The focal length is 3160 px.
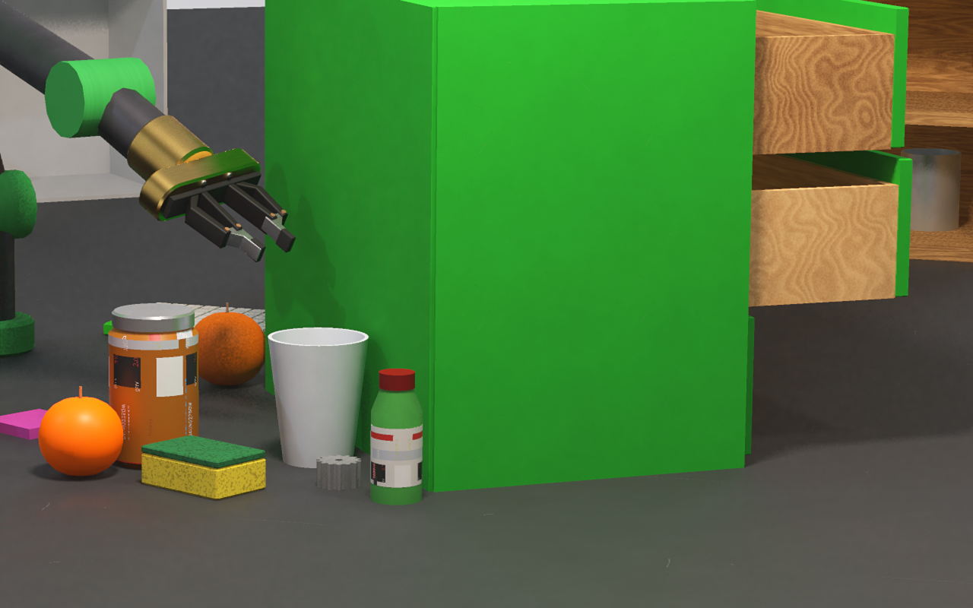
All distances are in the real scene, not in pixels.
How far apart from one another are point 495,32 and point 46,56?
559 mm

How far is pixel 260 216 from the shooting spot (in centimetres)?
285.8

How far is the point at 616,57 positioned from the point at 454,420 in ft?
1.10

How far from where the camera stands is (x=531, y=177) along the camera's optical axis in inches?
104.01

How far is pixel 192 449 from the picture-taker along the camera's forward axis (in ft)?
8.71

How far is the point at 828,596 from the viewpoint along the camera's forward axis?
234.2cm

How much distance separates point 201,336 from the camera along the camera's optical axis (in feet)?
10.05

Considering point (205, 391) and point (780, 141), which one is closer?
point (780, 141)

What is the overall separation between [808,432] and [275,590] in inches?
28.78

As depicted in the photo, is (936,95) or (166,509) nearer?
(166,509)

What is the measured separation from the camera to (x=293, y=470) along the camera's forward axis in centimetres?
272.9

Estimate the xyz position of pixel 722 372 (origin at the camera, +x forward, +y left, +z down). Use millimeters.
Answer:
(2738, -205, 60)

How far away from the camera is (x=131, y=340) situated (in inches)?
106.47

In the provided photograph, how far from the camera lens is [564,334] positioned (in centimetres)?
267.7

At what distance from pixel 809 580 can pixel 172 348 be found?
629 millimetres

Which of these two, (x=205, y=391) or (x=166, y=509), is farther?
(x=205, y=391)

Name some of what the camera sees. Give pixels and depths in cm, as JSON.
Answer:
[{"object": "gear", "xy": [338, 473], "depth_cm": 265.5}, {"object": "cup", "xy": [317, 391], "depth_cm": 272.0}]

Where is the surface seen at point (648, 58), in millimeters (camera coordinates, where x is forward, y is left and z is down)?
(2663, -137, -207)
